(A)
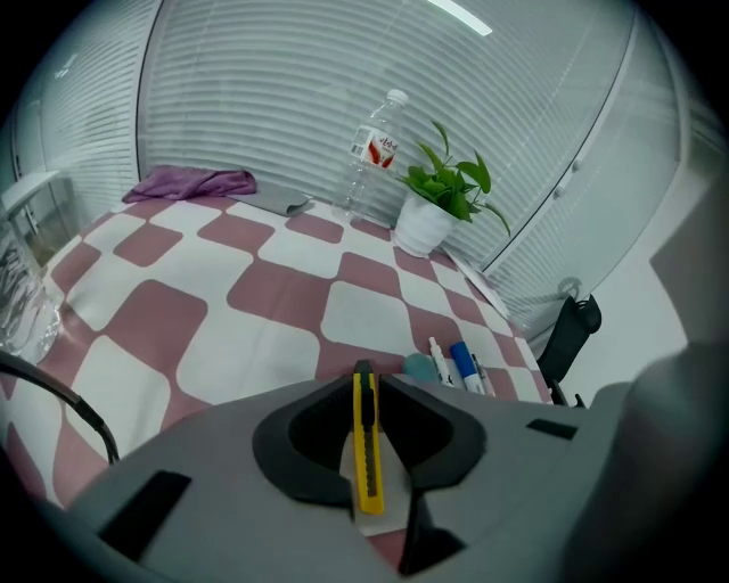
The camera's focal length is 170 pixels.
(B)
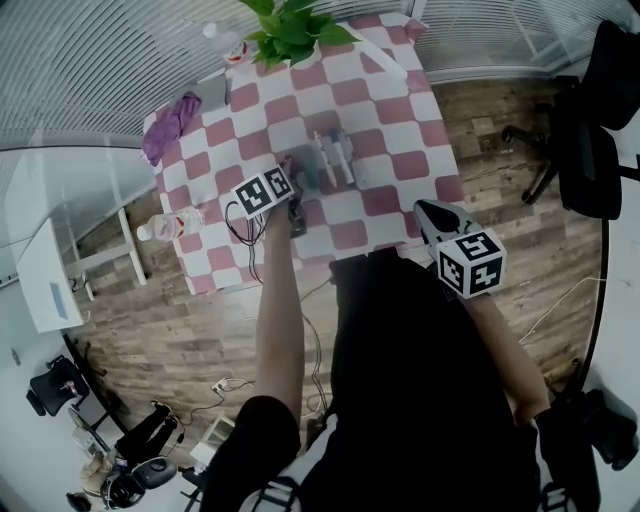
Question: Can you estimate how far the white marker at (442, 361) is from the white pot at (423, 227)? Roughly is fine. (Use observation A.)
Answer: approx. 21 cm

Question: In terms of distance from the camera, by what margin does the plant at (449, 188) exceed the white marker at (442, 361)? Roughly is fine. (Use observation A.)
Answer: approx. 6 cm

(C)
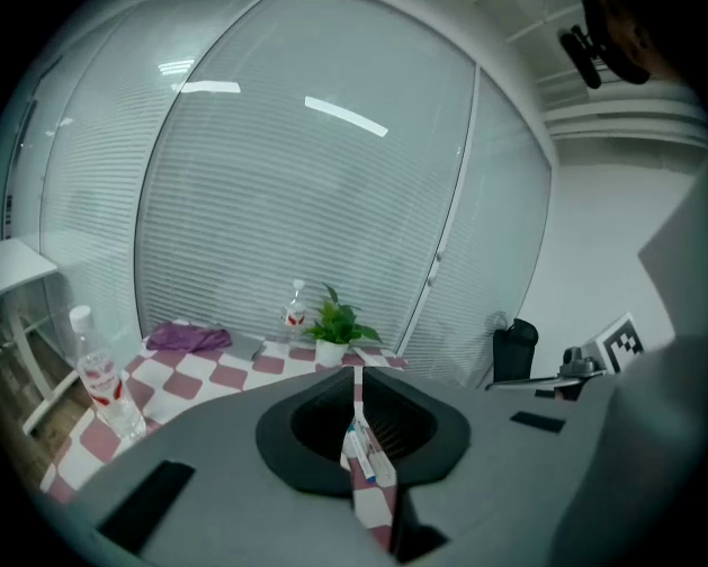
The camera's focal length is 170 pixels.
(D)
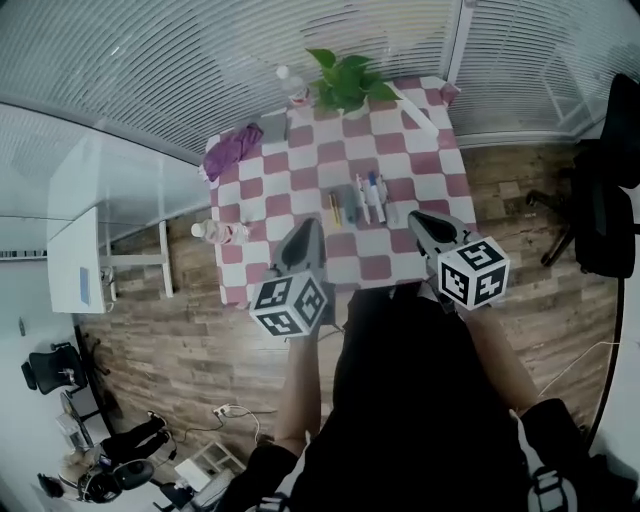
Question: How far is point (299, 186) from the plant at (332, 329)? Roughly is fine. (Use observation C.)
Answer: approx. 43 cm

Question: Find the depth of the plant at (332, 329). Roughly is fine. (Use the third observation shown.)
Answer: approx. 45 cm

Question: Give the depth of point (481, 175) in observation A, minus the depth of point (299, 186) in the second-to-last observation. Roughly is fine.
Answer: -26 cm

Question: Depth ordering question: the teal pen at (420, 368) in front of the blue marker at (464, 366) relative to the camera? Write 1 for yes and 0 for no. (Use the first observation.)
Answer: 1

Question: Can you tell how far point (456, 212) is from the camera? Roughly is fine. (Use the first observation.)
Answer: approx. 23 cm

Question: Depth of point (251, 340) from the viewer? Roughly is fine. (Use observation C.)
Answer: approx. 48 cm

